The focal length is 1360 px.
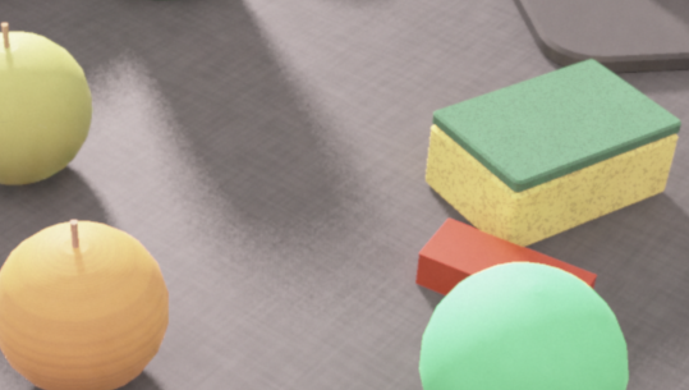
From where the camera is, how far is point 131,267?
445 millimetres

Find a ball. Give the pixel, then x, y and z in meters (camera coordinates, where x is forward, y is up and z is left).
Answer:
(524, 366), at (0.412, -0.052, -0.054)

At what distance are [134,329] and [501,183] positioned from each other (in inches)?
6.45

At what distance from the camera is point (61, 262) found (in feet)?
1.439

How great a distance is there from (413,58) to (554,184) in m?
0.146

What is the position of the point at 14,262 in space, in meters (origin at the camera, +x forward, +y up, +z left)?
(0.446, -0.022, 0.110)

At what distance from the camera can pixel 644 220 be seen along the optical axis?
0.565 metres

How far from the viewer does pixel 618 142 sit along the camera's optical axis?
21.41 inches

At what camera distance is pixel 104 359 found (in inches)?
17.24

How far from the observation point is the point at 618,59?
648 mm

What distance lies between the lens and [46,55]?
536mm

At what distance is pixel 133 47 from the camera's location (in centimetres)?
65.0

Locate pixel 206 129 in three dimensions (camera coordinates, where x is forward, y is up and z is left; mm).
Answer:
(599, 29, 61)

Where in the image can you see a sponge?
[550, 152]
